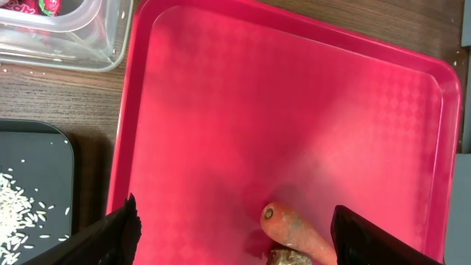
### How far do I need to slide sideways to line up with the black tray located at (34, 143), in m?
Left: 0.163 meters.

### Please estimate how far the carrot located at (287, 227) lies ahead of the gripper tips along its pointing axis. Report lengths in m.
0.092 meters.

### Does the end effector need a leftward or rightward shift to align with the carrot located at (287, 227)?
Right.

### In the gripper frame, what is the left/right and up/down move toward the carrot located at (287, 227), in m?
Right: 0.049 meters, down: 0.106 meters.

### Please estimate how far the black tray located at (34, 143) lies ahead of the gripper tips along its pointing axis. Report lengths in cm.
9.8 centimeters.

